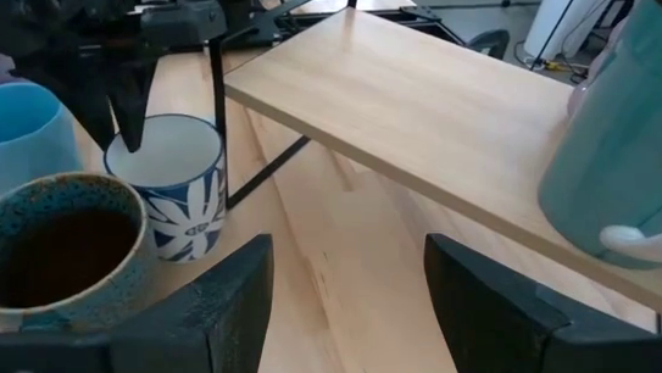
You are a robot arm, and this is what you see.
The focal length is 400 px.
Tell me the distance from the viewpoint to the point at (x=562, y=120). No need to be exact.
Answer: About 311 millimetres
Tell me the distance from the viewpoint to the point at (x=117, y=288). No need to be exact.
Answer: About 219 millimetres
Tell me the distance from the viewpoint to the point at (x=440, y=306). No need to be exact.
Answer: About 97 millimetres
Tell me the distance from the viewpoint to the sloping board at (x=441, y=105). No need to be exact.
Answer: About 305 millimetres
Tell me the distance from the viewpoint to the point at (x=324, y=51). No need to be exact.
Answer: About 341 millimetres
